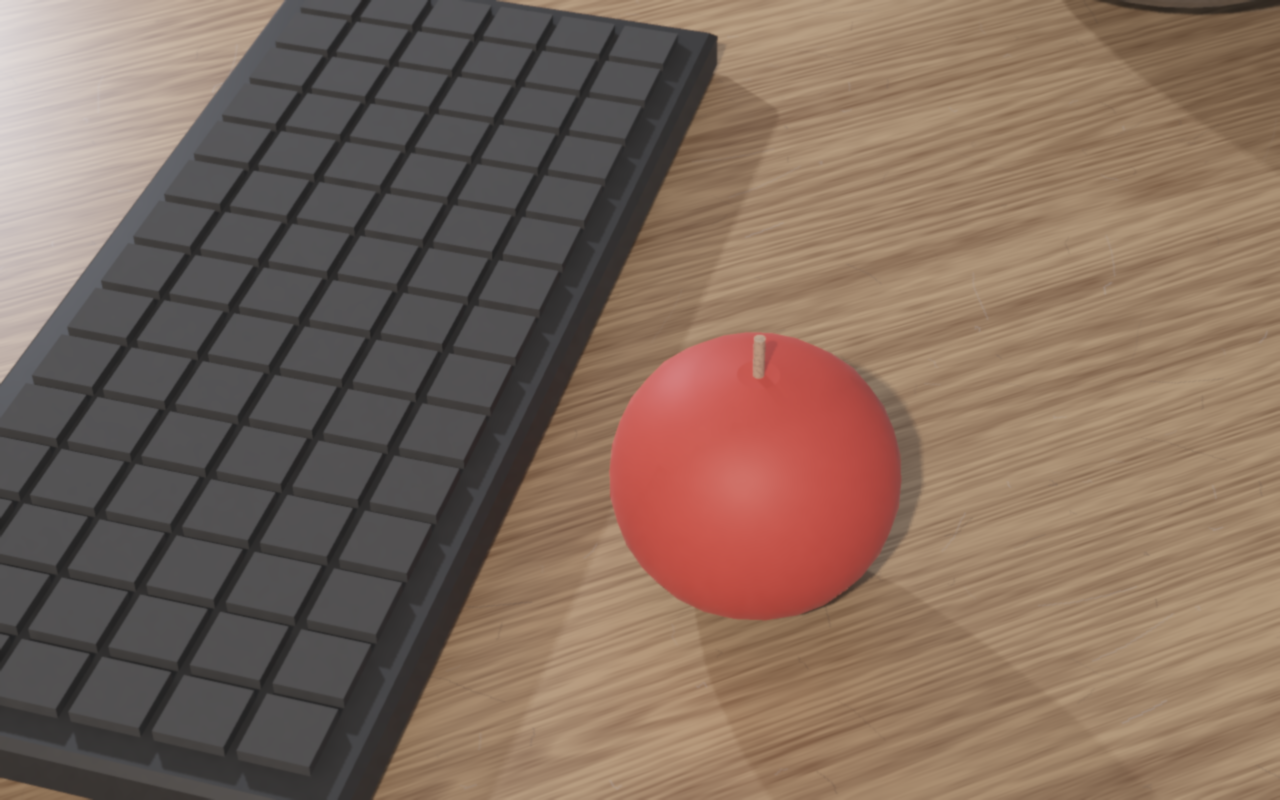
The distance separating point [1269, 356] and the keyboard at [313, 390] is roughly 24.1 cm.
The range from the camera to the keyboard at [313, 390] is 56.8 cm.
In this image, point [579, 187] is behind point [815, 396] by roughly 12.5 cm.
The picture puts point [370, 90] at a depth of 66.4 cm.
